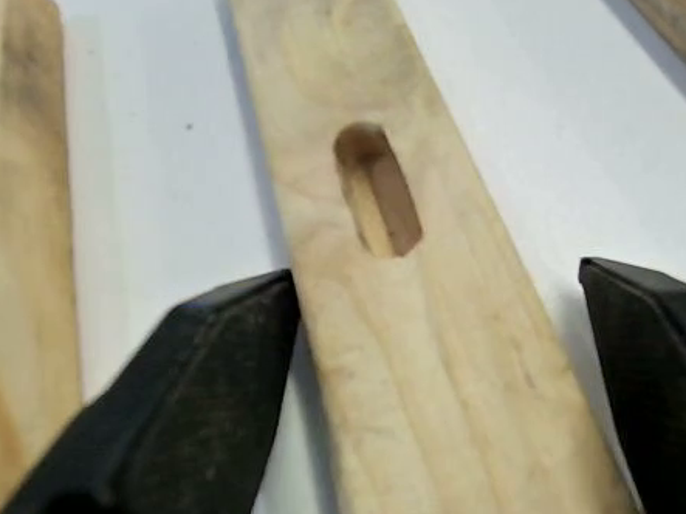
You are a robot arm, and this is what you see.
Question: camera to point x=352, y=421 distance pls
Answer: 76 mm from the camera.

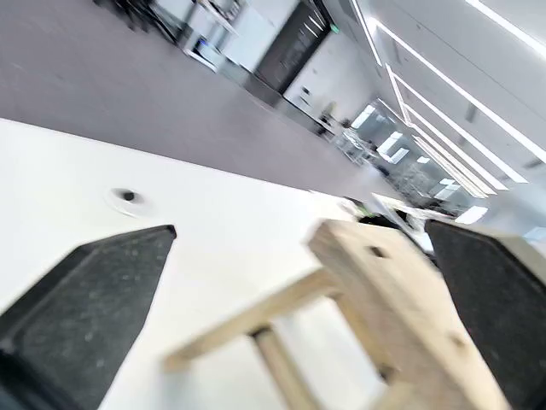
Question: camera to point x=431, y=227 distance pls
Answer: 94 mm from the camera.

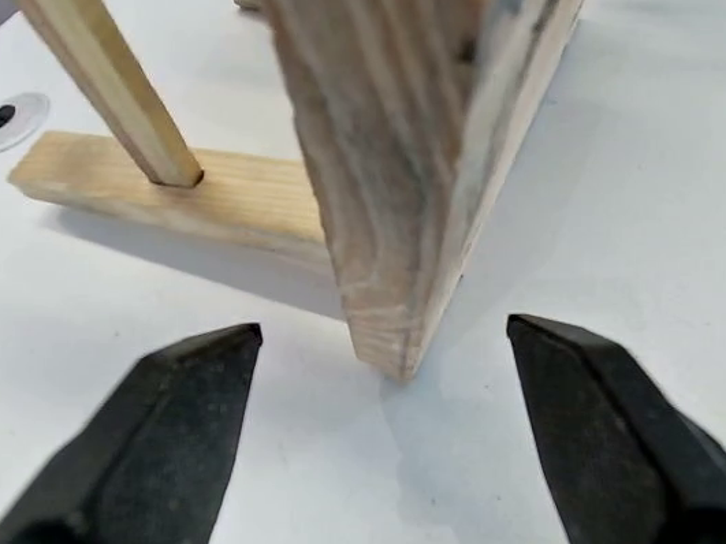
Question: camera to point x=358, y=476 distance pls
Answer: 139 mm from the camera.

